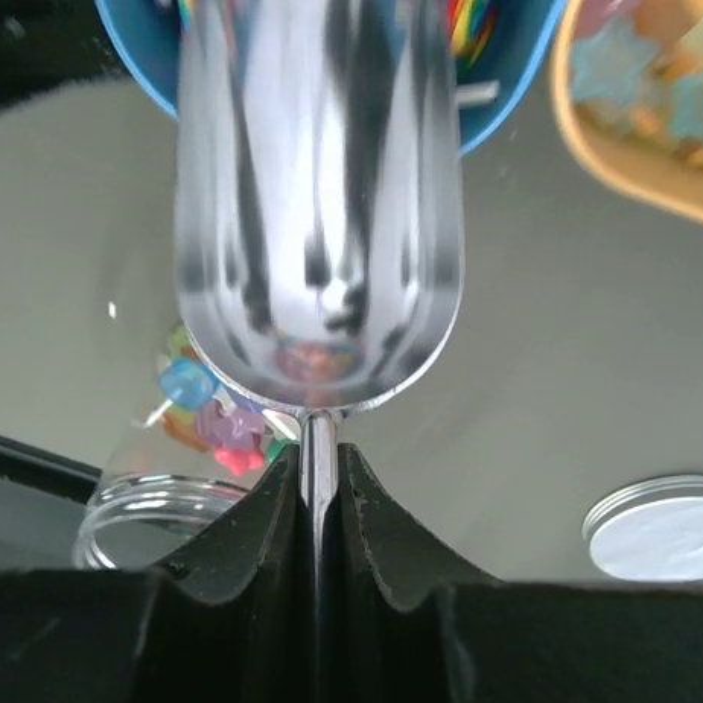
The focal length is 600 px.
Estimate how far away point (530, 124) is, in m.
0.183
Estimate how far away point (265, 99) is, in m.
0.096
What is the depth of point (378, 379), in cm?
10.5
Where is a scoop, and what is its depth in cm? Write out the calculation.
Location: (321, 232)
Opposite edges: (180, 305), (458, 305)
Size in pixels = 458 - 180 = 278 px
True size ~ 4.9 cm
Distance from the camera = focal length * true size / size in pixels = 600 * 4.9 / 278 = 10.6 cm
